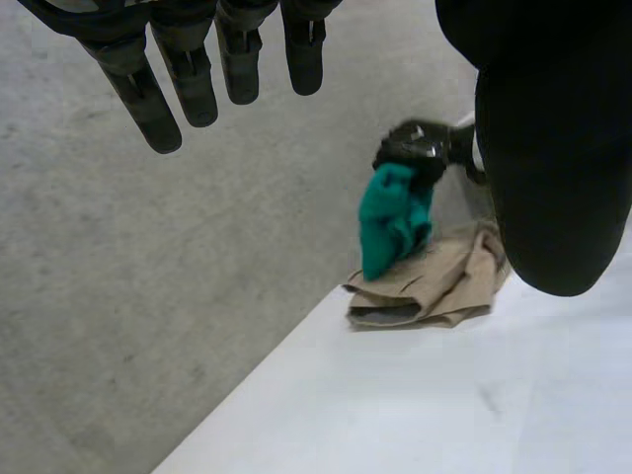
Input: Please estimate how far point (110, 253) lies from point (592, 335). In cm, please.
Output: ~68.2 centimetres
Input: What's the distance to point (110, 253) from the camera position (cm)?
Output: ~65.3 centimetres
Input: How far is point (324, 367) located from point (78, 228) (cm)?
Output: ~45.9 centimetres
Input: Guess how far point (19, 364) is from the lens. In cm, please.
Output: ~53.7 centimetres
